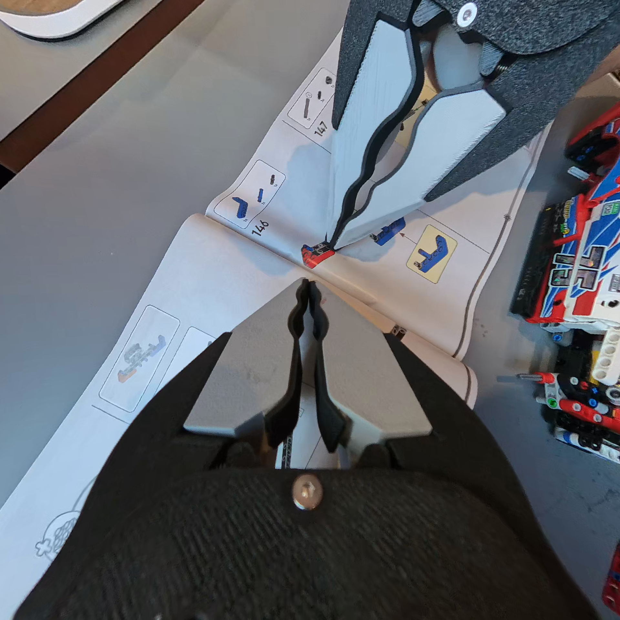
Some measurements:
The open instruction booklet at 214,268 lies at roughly 0.153 m from the camera.
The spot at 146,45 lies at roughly 0.181 m from the camera.
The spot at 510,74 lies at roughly 0.092 m from the camera.
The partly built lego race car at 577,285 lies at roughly 0.173 m from the camera.
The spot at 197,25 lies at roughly 0.189 m from the camera.
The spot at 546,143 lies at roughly 0.225 m from the camera.
